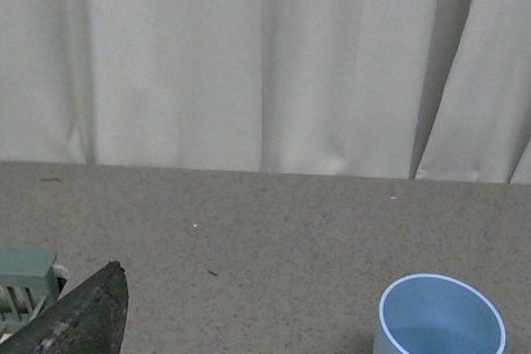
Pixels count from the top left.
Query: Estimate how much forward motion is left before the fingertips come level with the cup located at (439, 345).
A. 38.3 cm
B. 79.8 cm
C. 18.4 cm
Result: C. 18.4 cm
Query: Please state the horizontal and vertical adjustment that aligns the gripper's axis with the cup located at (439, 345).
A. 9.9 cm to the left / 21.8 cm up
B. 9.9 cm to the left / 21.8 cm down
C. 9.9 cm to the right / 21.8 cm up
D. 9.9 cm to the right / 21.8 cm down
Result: D. 9.9 cm to the right / 21.8 cm down
